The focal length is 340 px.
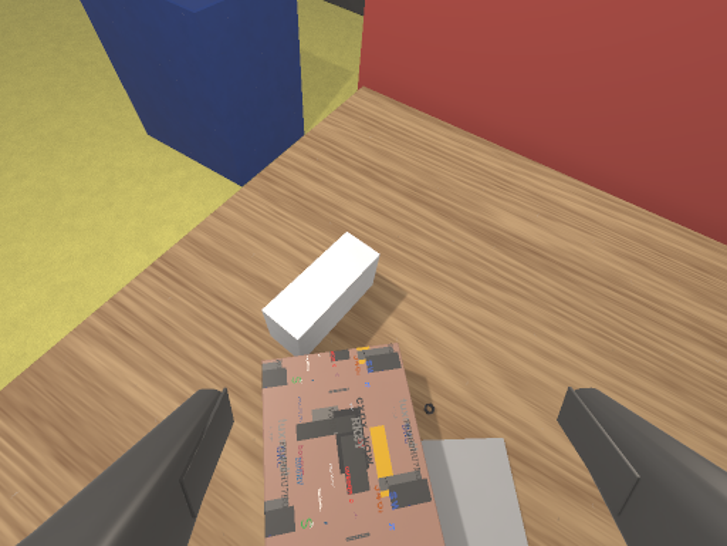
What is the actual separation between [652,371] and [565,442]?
0.501ft

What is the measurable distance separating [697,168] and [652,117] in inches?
3.93

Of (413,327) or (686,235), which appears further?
(686,235)

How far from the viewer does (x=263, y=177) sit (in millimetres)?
501

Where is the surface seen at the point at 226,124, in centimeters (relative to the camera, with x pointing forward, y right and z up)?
(125.7, -50.6, 54.8)

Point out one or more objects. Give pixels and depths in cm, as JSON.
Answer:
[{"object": "tile", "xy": [474, 492], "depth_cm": 31.3}, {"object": "box", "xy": [344, 452], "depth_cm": 26.9}, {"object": "block", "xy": [321, 295], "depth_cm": 33.5}]

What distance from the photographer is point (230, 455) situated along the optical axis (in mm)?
313

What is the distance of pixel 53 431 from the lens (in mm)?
309

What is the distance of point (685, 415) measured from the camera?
0.375 metres

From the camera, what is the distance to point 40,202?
1369 millimetres

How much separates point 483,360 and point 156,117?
5.510 ft

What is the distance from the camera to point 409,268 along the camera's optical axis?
44.2 centimetres

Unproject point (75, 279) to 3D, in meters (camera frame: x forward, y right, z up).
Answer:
(1.212, -1.023, -0.023)

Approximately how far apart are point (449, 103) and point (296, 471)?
1.929 ft

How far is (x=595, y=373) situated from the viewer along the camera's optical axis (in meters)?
0.391

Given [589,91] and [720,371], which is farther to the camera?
[589,91]

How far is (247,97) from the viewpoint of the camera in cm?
128.3

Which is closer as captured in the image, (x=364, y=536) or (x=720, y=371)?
(x=364, y=536)
